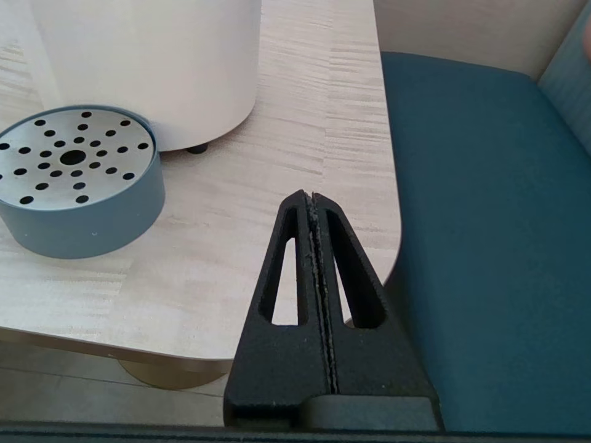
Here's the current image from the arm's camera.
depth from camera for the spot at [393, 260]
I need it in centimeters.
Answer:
32.1 cm.
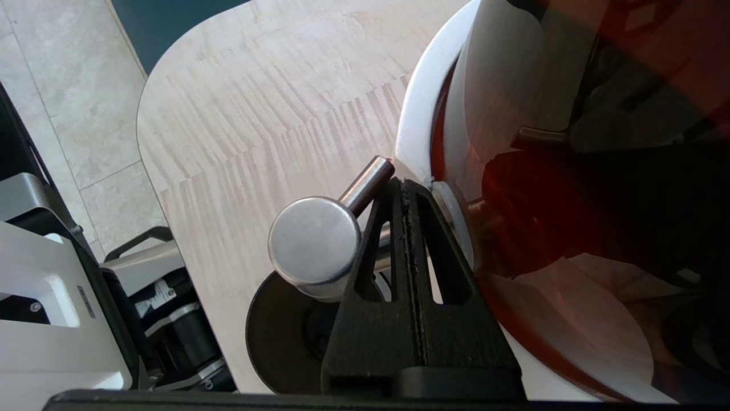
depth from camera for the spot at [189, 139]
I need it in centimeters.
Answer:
40.6 cm.
